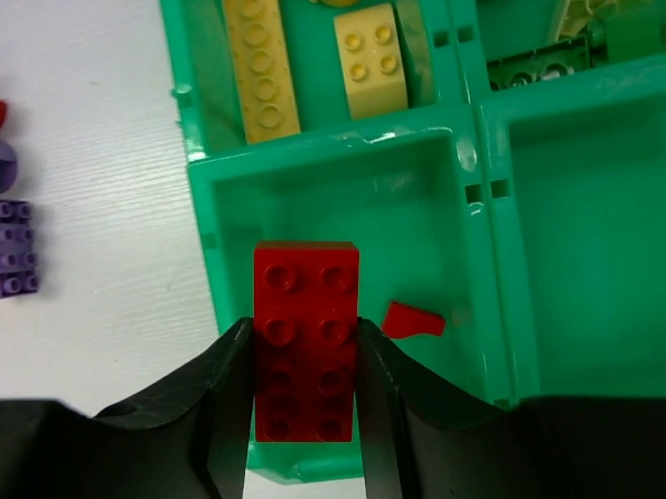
Input: Which gripper side, right or left, should face away from the small red lego seen at [405, 321] for a sideways push, as the camera sees it?
Output: left
Input: In a list sorted by decreasing x-coordinate, would an object exactly at the image centre come before or after the bright green plastic tray seen at [500, 212]?
Output: after
